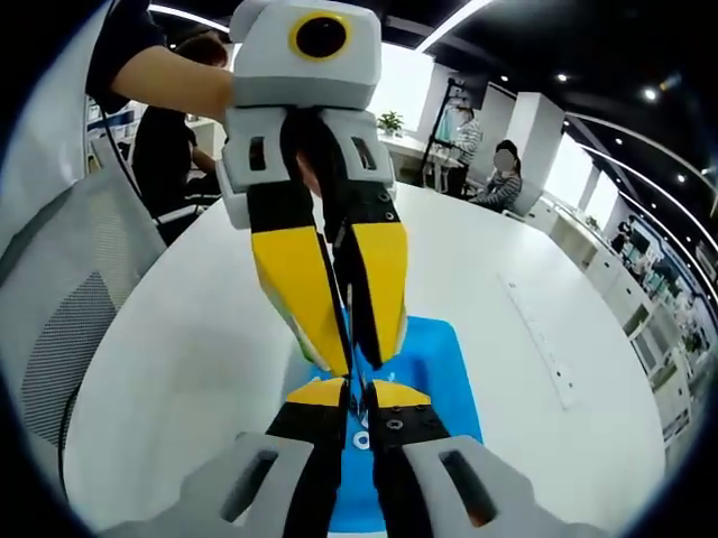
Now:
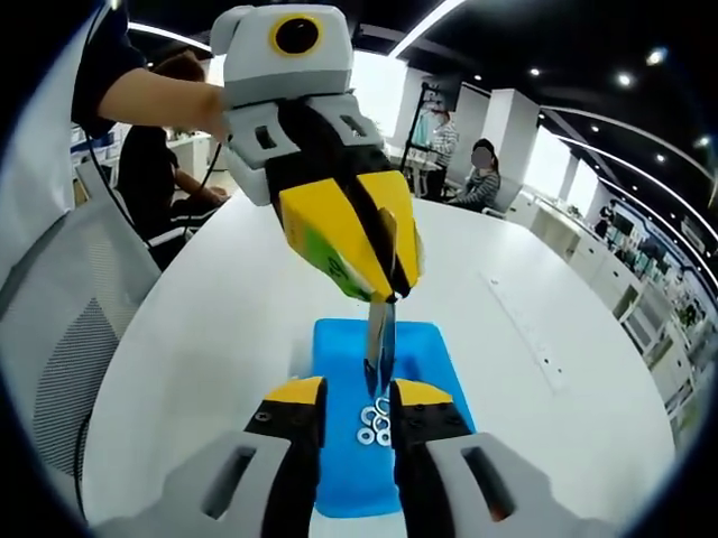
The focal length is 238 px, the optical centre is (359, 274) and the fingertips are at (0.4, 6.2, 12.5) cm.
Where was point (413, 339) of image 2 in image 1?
[426, 336]
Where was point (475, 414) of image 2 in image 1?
[483, 422]
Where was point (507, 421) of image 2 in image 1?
[515, 433]
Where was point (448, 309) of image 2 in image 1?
[465, 309]
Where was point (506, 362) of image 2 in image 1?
[519, 370]
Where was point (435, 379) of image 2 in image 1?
[445, 382]
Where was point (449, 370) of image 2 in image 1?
[461, 373]
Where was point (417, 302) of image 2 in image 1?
[433, 298]
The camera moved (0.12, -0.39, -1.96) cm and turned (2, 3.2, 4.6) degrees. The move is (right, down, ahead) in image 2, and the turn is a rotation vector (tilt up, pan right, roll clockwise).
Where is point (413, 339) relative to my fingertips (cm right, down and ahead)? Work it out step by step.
In image 1: (426, 336)
Lens distortion: small
Corrected for the turn = (426, 336) rotated by (-2, -3.2, -4.6) degrees = (417, 339)
Parallax in x = 417 - 413 = 4 px, too small to triangulate
Estimated depth ≈ 23.4 cm
Right of the camera ≈ 5.5 cm
Down from the camera ≈ 6.7 cm
Offset = (right, down, depth) - fingertips = (5.5, 6.7, 23.4) - (0.4, 6.2, 12.5) = (5.1, 0.5, 10.9) cm
Between the fingers? no
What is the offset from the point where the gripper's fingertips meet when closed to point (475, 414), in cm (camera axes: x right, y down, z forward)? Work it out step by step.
In image 1: (483, 422)
Lens distortion: too large to triangulate
Estimated depth ≈ 19.9 cm
Right of the camera ≈ 12.3 cm
Down from the camera ≈ 15.0 cm
Offset = (right, down, depth) - fingertips = (12.3, 15.0, 19.9) - (0.4, 6.2, 12.5) = (11.9, 8.8, 7.4) cm
Between the fingers? no
